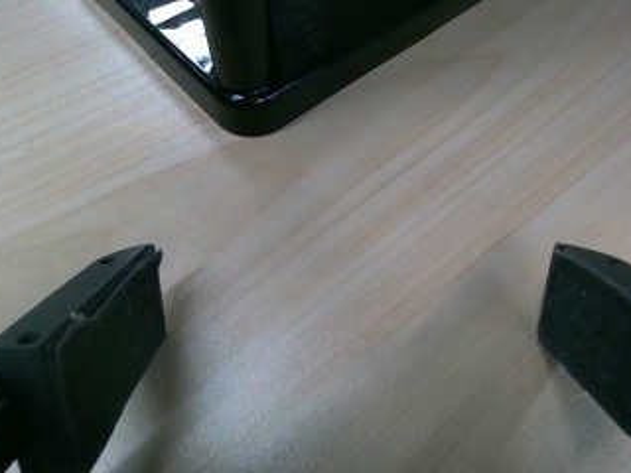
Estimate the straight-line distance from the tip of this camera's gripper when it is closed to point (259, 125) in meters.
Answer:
0.05

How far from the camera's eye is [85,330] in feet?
0.20

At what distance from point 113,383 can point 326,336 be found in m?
0.05

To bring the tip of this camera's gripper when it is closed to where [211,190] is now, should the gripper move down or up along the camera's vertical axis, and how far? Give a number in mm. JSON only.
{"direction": "up", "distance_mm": 20}

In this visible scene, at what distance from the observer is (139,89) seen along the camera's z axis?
0.13 metres

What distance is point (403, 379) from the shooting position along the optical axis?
94mm

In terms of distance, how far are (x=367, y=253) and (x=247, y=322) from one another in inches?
1.34

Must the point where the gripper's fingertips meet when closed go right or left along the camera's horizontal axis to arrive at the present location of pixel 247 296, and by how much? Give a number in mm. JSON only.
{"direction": "left", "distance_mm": 24}

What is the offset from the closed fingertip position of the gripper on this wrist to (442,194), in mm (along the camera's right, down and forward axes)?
(26, -19, 3)

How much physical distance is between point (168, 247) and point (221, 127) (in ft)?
0.13

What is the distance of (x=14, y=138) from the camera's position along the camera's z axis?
0.402ft

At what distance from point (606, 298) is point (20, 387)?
89mm

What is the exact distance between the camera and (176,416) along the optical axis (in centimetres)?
9.0

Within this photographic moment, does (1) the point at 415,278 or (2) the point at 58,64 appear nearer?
(1) the point at 415,278

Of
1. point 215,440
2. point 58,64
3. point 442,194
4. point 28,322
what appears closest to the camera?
point 28,322

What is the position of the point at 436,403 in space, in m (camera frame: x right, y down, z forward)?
(0.026, 0.036, 0.092)

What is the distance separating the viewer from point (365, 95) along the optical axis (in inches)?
5.24

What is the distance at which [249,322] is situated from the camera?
0.327 feet

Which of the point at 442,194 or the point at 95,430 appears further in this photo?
the point at 442,194

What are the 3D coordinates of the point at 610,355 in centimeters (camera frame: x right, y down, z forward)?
(4.9, 2.0, 7.2)

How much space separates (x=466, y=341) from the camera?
0.10 m

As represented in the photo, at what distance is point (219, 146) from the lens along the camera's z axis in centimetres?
12.3

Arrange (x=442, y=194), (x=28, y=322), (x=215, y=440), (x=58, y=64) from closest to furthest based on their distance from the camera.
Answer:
1. (x=28, y=322)
2. (x=215, y=440)
3. (x=442, y=194)
4. (x=58, y=64)

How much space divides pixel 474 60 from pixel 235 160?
0.09 meters

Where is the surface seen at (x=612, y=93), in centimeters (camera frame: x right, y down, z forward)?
(9.4, -4.5, 13.5)

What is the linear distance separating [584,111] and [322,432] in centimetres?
12.1
